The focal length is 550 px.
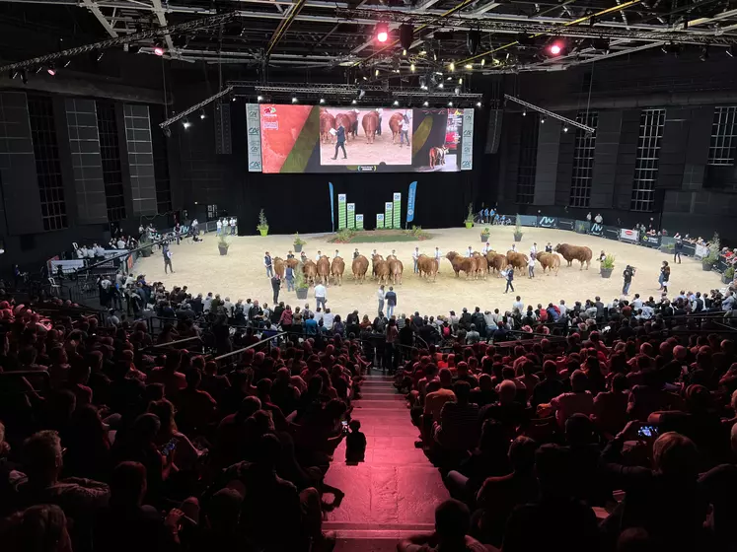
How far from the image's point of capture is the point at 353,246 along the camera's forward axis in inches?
1257

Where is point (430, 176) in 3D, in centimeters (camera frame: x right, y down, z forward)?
(447, -713, 3925)

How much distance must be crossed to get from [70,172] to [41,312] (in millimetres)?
16912

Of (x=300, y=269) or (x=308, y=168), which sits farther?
(x=308, y=168)

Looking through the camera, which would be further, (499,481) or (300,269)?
(300,269)

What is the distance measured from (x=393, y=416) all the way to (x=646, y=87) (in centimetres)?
3377

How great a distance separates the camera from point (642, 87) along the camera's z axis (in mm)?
34031

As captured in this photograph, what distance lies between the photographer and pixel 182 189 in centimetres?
3641

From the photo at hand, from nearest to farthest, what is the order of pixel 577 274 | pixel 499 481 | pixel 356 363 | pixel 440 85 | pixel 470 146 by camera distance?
1. pixel 499 481
2. pixel 356 363
3. pixel 577 274
4. pixel 440 85
5. pixel 470 146

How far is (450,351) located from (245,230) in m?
26.3

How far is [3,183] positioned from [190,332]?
18143mm

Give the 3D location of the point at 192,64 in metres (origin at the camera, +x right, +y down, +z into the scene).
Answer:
(-11.37, -13.71, 35.38)

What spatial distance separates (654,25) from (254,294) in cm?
1886

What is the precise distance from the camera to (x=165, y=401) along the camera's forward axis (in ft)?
14.0

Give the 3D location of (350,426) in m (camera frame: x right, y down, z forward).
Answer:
(-0.18, 1.53, 5.57)

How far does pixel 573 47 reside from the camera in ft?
88.8

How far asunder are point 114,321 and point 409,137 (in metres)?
26.0

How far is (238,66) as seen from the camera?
1390 inches

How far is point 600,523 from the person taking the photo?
3205 millimetres

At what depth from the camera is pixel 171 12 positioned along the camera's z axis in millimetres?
20156

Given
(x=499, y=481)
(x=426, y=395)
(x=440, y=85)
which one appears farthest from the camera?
(x=440, y=85)

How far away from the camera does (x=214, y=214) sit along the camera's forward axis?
1502 inches

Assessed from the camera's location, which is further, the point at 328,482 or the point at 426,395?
the point at 426,395
